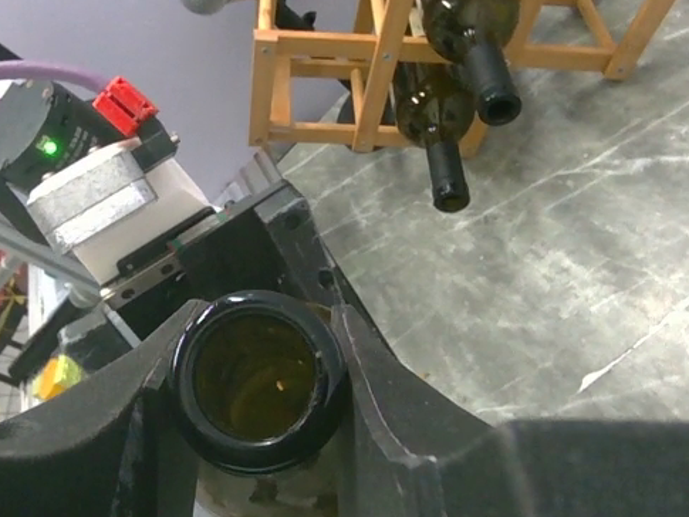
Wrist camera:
Q1. Can you tell how far pixel [138, 271] is from the camera? Use inches.
A1. 9.8

Q2. Between pixel [536, 134] and pixel [239, 54], what's the distance? Use inches.
A2. 15.6

Q3. depth from camera for pixel [536, 134]
Use inches.
A3. 23.6

